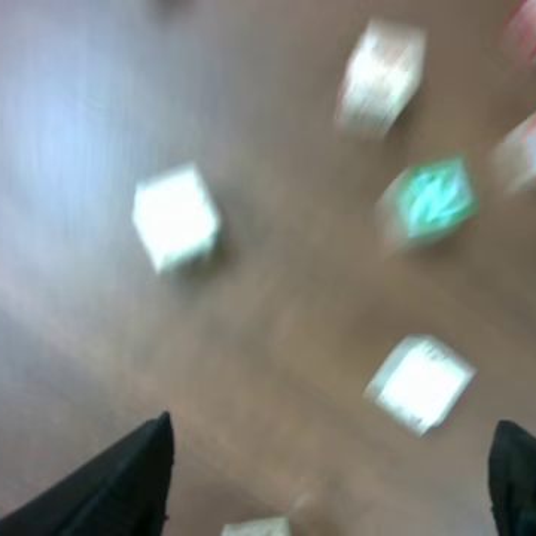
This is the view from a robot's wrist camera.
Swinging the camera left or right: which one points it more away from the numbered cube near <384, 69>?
Left
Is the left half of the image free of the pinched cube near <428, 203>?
Yes
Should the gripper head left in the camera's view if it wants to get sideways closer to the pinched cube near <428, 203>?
No
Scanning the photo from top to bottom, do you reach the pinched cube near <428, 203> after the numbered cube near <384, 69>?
Yes
